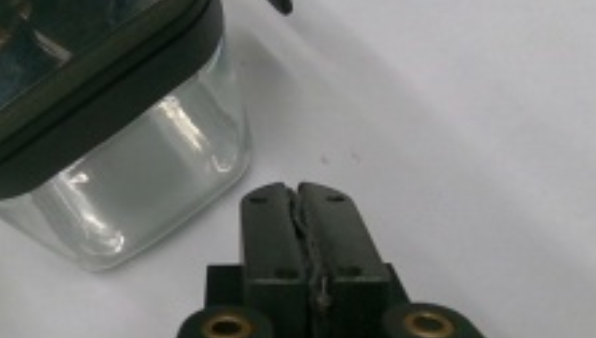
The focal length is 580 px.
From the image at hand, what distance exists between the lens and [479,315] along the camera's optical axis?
0.17m

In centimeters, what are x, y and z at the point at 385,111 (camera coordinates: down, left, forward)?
(-1.9, -2.8, 19.9)

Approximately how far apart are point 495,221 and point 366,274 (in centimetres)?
11.7

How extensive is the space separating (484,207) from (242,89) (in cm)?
8.8

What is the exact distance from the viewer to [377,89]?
202 millimetres

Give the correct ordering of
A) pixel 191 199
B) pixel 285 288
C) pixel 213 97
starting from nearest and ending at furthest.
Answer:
pixel 285 288
pixel 213 97
pixel 191 199

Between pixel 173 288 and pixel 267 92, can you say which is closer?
pixel 173 288

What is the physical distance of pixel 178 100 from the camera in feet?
0.45

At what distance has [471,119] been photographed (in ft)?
0.64

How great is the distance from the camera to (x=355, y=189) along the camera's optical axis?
18.8 cm

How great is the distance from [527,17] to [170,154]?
0.441ft

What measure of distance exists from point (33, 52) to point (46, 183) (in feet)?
0.10

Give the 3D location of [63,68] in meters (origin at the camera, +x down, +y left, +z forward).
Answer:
(-0.019, 0.043, 0.105)

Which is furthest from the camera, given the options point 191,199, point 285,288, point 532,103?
point 532,103

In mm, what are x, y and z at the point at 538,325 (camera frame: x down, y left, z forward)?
(44, -67, 169)

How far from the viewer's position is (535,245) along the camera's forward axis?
17.8cm

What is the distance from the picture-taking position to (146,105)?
0.392 ft

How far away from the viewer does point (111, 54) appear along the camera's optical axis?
0.350 ft

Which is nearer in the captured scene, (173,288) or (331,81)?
(173,288)

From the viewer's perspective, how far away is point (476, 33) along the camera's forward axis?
0.687ft

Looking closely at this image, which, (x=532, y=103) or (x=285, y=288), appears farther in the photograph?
(x=532, y=103)

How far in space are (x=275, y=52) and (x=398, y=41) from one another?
0.04m

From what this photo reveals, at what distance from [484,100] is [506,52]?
0.067 ft
